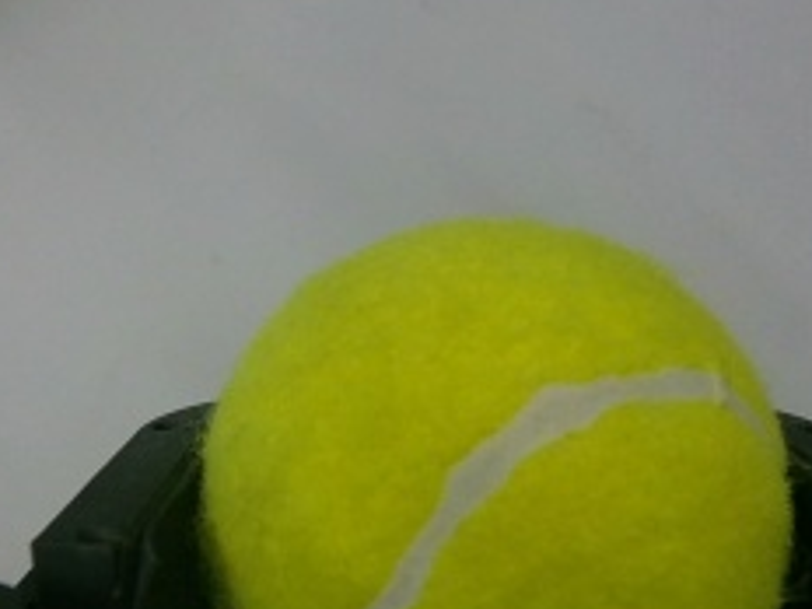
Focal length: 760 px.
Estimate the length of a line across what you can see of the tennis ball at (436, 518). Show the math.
Physical size ≈ 5.7 cm
Endpoints: (204, 518), (789, 518)
Size in pixels = 789 - 204 = 585 px
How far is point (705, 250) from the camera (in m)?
0.19
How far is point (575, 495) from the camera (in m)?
0.06
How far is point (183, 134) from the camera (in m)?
0.20
